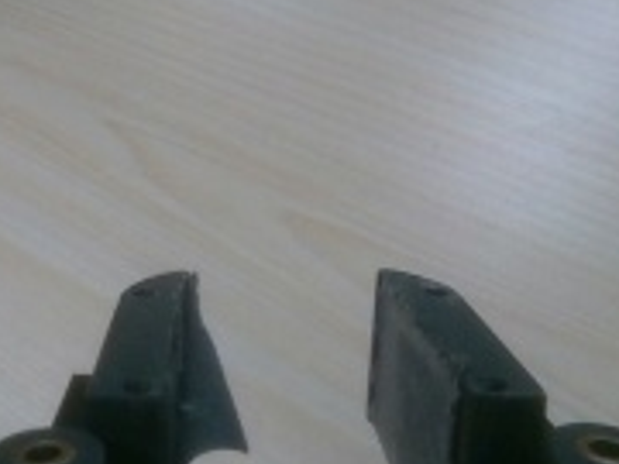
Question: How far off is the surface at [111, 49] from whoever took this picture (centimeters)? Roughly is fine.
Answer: 33 cm from the camera.

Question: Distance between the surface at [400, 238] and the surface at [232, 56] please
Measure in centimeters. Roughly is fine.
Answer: It's about 12 cm.

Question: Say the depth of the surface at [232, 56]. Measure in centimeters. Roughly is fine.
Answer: I'd say 33 cm.

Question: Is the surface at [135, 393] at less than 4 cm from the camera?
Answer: no

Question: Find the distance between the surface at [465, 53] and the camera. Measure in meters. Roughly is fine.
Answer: Its depth is about 0.35 m.

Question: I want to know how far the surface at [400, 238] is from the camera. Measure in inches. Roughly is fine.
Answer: Estimated at 10 in.

